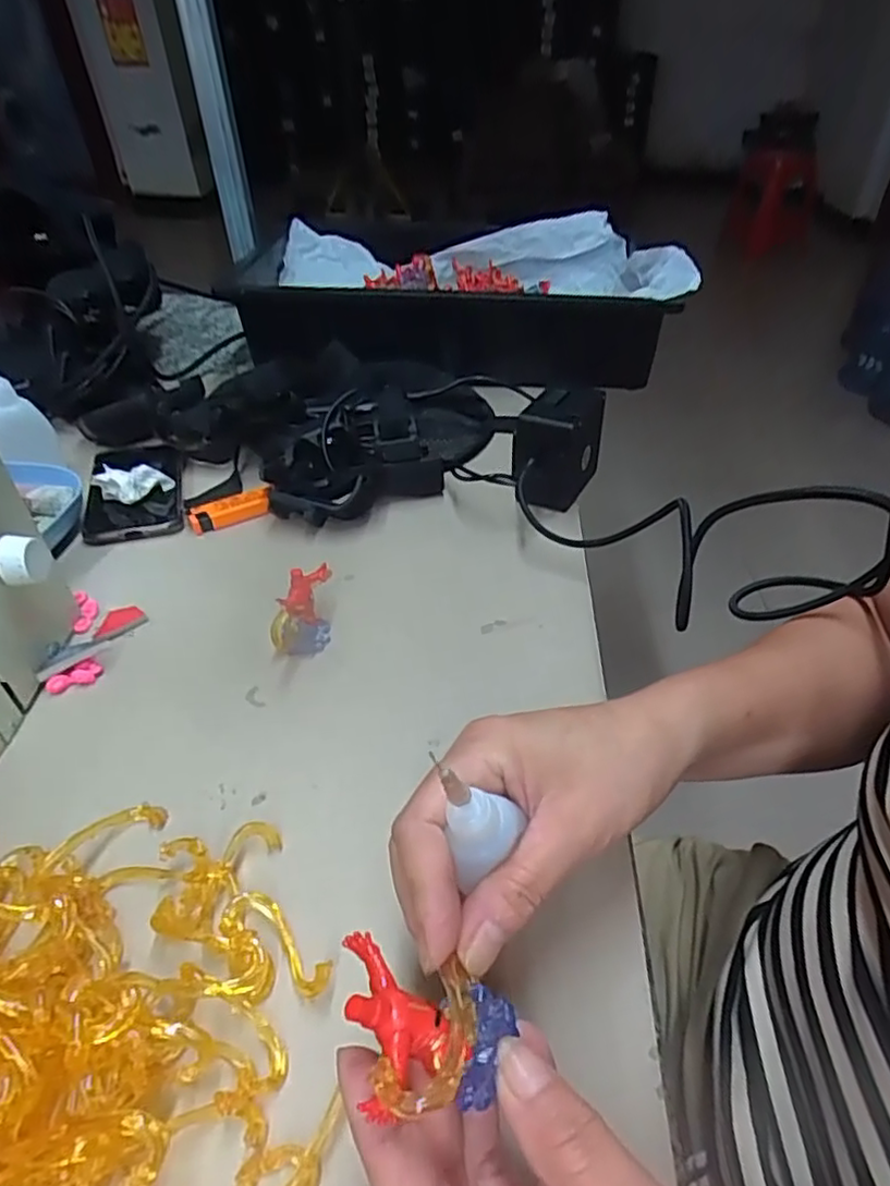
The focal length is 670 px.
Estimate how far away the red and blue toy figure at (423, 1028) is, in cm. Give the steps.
Endpoints: (368, 931), (368, 1119)
Actual size ≈ 5.4 cm
Size in the image = 1119 - 931 = 188 px
Distance = focal length · actual size / size in the image = 670 · 5.4 / 188 = 19.2 cm
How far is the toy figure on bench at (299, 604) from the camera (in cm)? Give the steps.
Endpoints: (299, 568), (297, 657)
Actual size ≈ 5.4 cm
Size in the image = √((299 - 297)² + (657 - 568)²) = 89 px
Distance = focal length · actual size / size in the image = 670 · 5.4 / 89 = 40.7 cm
